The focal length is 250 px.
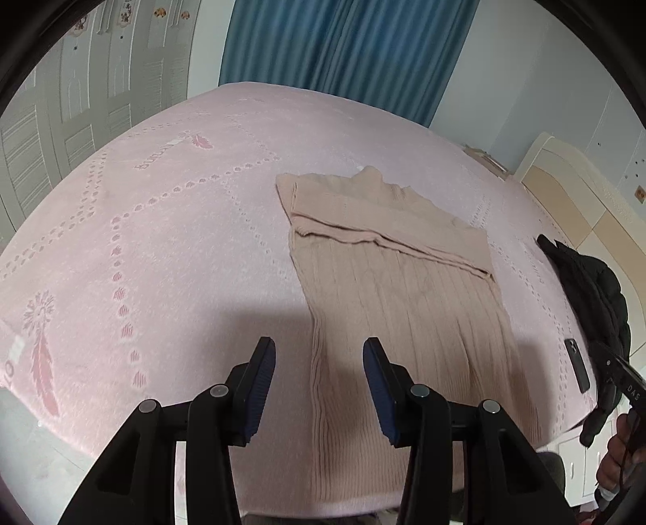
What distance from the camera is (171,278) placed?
0.734 ft

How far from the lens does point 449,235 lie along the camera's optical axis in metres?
0.378

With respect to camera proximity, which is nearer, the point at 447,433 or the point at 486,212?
the point at 447,433

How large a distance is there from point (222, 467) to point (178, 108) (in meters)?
0.981

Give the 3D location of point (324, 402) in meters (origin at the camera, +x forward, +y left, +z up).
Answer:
(0.187, -0.006, -0.100)

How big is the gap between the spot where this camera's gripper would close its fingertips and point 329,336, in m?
0.099

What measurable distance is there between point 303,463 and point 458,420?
0.142 meters

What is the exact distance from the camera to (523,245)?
1.782 feet

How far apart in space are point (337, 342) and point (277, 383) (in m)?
0.068

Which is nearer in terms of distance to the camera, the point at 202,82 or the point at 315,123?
the point at 315,123

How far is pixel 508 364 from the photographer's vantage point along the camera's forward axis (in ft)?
0.813

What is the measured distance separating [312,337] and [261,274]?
0.085 metres

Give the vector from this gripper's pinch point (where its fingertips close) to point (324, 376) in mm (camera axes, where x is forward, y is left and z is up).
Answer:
(71, -6, -47)

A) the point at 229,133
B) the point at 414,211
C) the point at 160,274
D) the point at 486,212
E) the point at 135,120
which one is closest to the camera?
the point at 160,274

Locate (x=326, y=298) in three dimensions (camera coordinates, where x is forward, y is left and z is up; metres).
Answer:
(0.255, -0.009, -0.018)

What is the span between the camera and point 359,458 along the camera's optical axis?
160 mm

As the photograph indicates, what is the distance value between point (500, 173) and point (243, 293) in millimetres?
1618

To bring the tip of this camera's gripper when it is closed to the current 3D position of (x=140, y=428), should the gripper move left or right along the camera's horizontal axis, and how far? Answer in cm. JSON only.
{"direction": "left", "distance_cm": 5.4}

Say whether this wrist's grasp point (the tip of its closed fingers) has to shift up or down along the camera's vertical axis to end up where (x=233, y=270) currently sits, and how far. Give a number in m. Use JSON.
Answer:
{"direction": "up", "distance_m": 0.046}

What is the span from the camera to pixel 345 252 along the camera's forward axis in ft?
0.994

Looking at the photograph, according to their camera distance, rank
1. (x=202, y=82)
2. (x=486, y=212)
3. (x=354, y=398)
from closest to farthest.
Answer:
(x=354, y=398)
(x=486, y=212)
(x=202, y=82)

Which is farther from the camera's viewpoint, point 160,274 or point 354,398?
point 160,274

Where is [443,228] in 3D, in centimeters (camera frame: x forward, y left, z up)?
(39.4, -22.1, 9.2)

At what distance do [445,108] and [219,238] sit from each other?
89.05 inches

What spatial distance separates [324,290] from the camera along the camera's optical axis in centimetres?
26.0

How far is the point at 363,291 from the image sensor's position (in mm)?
270

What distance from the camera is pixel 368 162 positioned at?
540 millimetres
